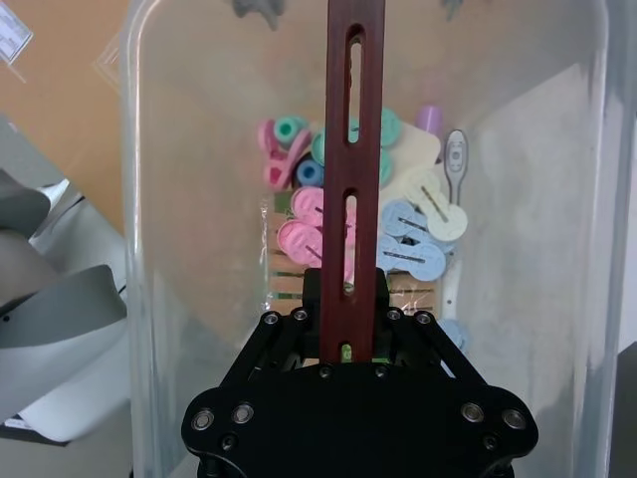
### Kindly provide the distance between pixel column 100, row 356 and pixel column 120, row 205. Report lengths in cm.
22

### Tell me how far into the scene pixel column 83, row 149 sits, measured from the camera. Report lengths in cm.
50

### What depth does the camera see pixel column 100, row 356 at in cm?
56

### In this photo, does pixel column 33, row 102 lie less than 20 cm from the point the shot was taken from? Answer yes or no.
No.

